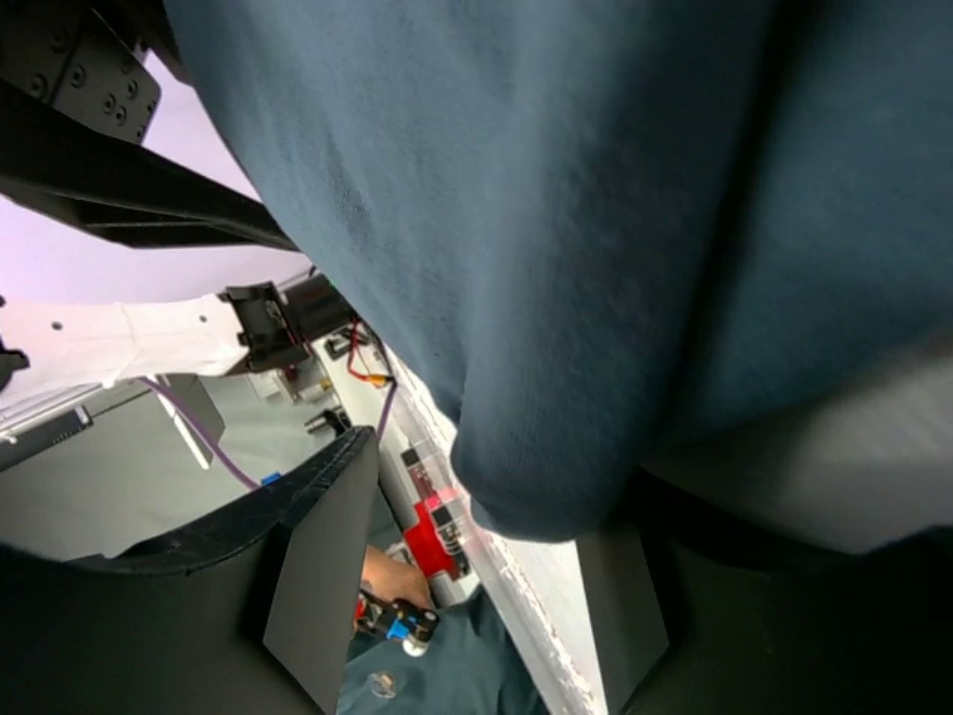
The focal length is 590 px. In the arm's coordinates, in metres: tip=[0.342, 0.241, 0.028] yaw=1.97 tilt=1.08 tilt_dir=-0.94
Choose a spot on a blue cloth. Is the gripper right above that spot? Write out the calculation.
Blue cloth: at (623, 349)
Spot straight below the gripper: (552, 394)
Error right in the image ≈ 0.026 m
Error up in the image ≈ 0.076 m
Image right, in the arm's axes = (cos(yaw), sin(yaw)) = (cos(1.97), sin(1.97)) = (-0.389, 0.921)
Image up, in the arm's axes = (-sin(yaw), cos(yaw)) = (-0.921, -0.389)
Move = error right × image right + error up × image up = 0.026 × (-0.389, 0.921) + 0.076 × (-0.921, -0.389) = (-0.080, -0.006) m
Target = tip + move = (0.342, 0.241) + (-0.080, -0.006) = (0.262, 0.235) m
Length of the move = √((-0.080)² + (-0.006)²) = 0.080 m
Lined up (within 0.02 m)? 0.080 ≥ 0.02, so no
